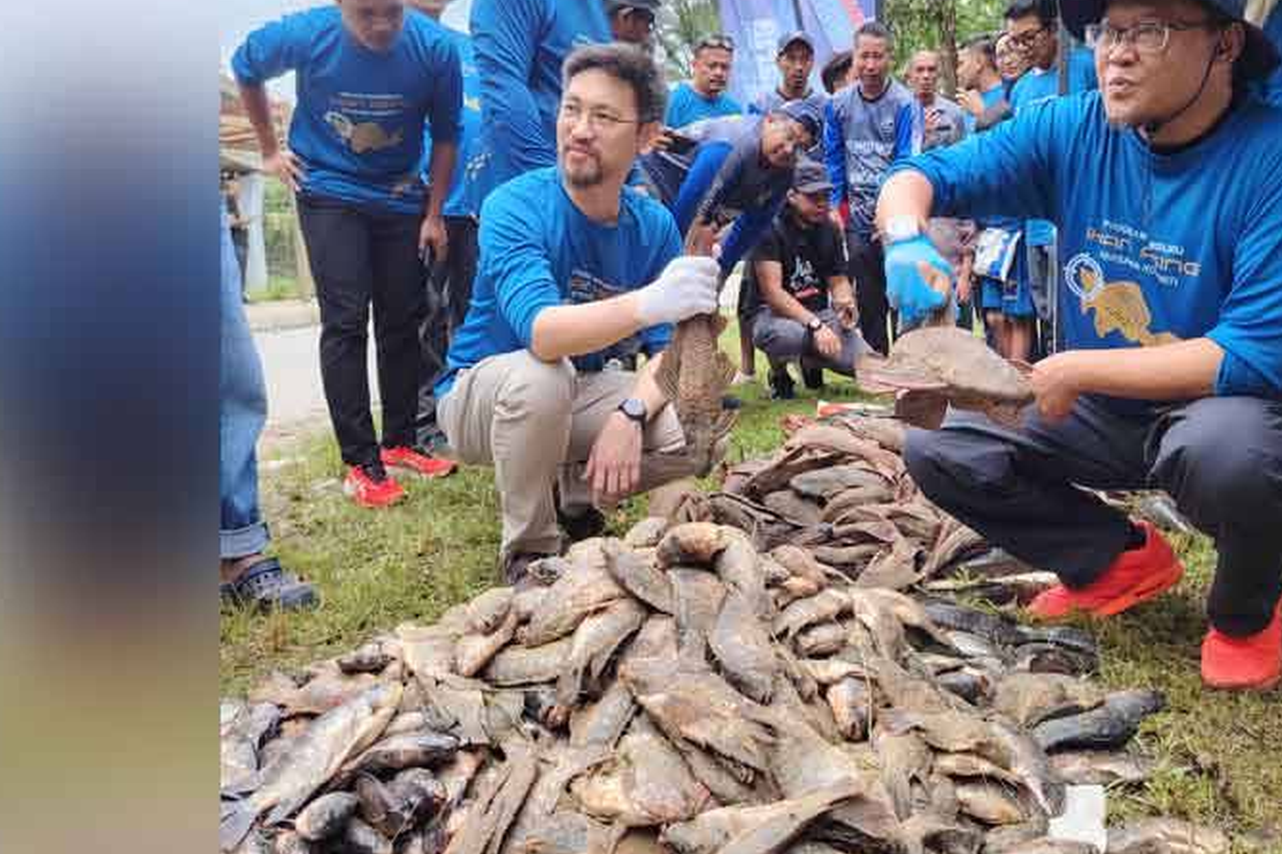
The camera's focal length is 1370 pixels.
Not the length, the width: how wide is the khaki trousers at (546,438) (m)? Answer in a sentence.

My estimate is 0.46 m.

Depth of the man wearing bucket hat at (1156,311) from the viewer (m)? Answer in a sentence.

It's 2.10 m away.

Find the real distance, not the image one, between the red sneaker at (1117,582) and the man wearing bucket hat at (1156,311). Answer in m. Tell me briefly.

Looks like 0.48 m.

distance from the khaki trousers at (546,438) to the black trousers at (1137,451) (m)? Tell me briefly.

roughly 1.02 m

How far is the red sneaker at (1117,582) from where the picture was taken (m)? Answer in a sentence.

That's 2.28 m.

